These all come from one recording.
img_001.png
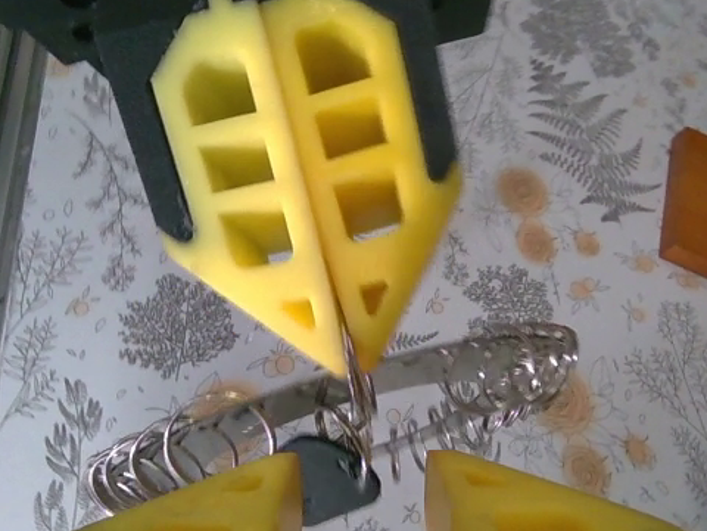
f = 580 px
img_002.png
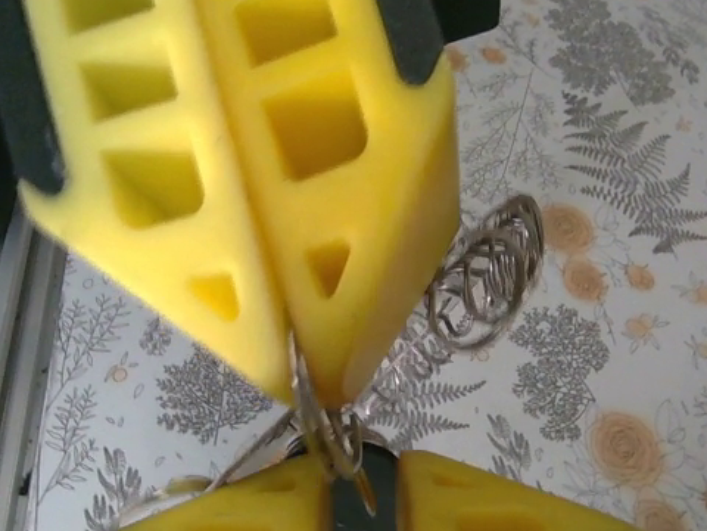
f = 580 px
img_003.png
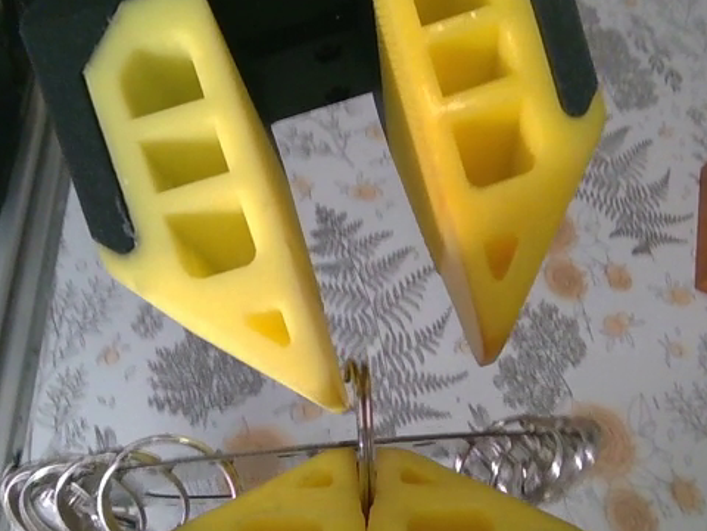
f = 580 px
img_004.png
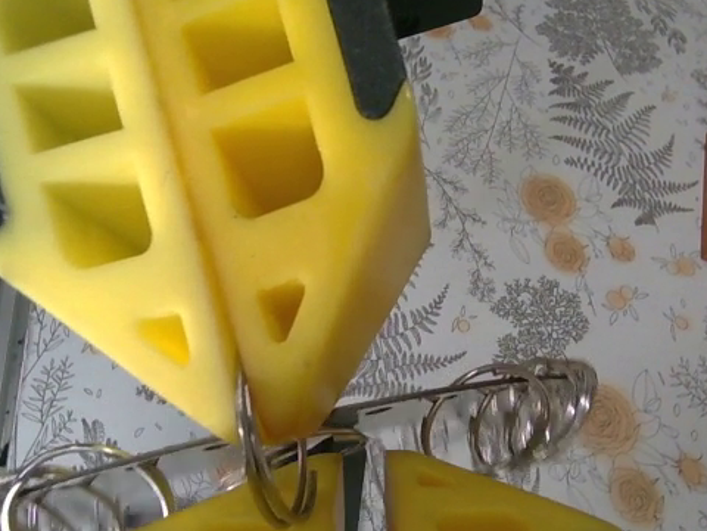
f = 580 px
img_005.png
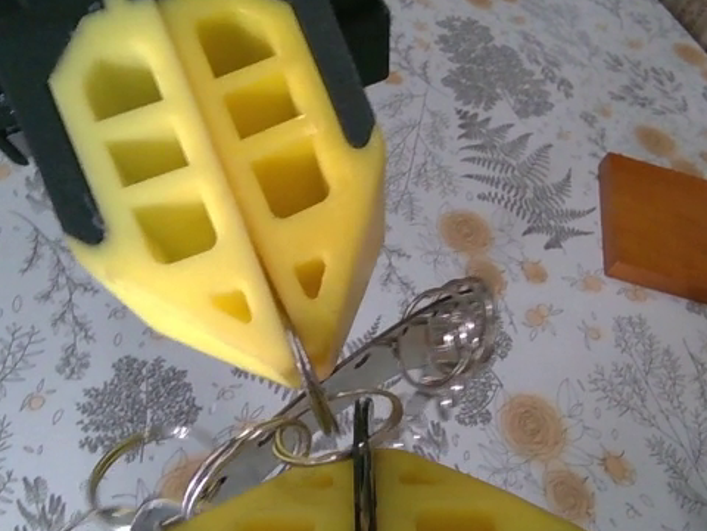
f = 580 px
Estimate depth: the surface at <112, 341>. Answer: 0.331 m
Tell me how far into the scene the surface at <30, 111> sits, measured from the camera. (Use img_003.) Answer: 0.397 m
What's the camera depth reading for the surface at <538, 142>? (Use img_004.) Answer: 0.412 m
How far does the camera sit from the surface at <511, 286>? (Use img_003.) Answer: 0.081 m
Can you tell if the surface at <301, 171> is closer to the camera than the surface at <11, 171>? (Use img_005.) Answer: Yep
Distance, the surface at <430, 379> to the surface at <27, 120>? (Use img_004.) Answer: 0.281 m
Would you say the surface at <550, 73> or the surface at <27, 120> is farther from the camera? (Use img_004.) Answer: The surface at <550, 73>
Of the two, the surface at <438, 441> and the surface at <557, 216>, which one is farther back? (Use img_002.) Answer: The surface at <557, 216>
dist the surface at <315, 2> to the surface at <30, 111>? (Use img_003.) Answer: 0.360 m
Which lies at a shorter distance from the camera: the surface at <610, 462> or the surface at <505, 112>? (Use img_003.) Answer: The surface at <505, 112>
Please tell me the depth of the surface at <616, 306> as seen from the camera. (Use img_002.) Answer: 0.361 m
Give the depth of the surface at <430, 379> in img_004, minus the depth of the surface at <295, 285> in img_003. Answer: 0.239 m
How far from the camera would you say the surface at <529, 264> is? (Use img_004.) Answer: 0.362 m
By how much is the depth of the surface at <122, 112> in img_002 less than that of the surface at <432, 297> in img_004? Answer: 0.273 m
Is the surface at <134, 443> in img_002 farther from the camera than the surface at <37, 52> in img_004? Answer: Yep
